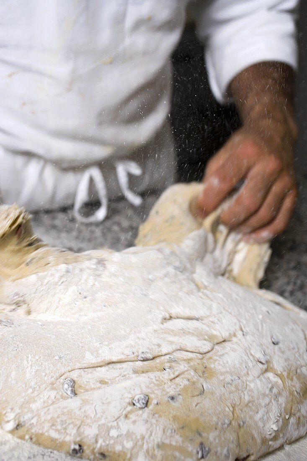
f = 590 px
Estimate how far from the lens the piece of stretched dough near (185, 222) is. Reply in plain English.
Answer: Roughly 59.3 centimeters from the viewpoint.
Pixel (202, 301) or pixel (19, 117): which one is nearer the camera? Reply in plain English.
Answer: Pixel (202, 301), I think.
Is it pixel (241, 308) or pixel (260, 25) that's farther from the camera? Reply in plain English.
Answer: Pixel (260, 25), it's more distant.
